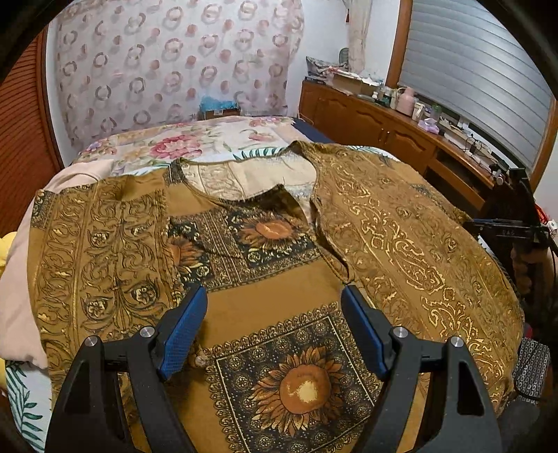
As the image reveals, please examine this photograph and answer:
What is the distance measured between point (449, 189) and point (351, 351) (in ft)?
4.98

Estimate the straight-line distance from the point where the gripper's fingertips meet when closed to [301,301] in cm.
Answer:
3.3

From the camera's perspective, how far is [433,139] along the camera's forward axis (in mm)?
899

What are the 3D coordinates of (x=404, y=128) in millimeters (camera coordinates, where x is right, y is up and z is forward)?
(824, 676, 1054)

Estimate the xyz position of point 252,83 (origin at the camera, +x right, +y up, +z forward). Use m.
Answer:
(-0.181, 1.344, 1.565)

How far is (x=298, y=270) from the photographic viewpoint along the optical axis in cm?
17.0

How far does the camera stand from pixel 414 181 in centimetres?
31.5

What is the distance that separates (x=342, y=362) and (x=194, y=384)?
0.10 m

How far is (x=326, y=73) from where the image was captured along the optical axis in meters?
1.46

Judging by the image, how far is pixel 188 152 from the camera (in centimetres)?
82.2

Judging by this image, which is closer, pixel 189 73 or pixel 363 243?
pixel 363 243

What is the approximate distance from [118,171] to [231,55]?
1429 millimetres

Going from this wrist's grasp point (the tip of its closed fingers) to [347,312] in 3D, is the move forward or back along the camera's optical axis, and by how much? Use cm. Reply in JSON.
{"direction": "back", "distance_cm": 2.6}

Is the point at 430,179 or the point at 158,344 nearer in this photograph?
the point at 158,344

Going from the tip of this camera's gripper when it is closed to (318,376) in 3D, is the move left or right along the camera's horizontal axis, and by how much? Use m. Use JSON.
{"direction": "right", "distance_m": 0.029}

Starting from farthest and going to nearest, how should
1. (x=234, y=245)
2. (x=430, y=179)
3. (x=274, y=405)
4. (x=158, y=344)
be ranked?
(x=430, y=179), (x=234, y=245), (x=274, y=405), (x=158, y=344)

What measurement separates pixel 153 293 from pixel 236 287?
0.208 ft

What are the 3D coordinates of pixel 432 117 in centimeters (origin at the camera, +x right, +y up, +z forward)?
(113.5, 83.6, 104.9)

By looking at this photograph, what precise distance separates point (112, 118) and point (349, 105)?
193.3 centimetres

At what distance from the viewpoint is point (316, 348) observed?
0.422 ft

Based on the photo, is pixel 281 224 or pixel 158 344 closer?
pixel 158 344

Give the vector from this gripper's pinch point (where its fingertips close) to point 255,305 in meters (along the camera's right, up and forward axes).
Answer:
(-0.012, -0.014, 0.015)

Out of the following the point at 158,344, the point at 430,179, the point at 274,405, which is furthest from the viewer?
the point at 430,179

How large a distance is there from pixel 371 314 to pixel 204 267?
0.412 feet

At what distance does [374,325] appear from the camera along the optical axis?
7.7 cm

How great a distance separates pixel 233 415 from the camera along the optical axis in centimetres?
9.1

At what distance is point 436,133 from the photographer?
1010 millimetres
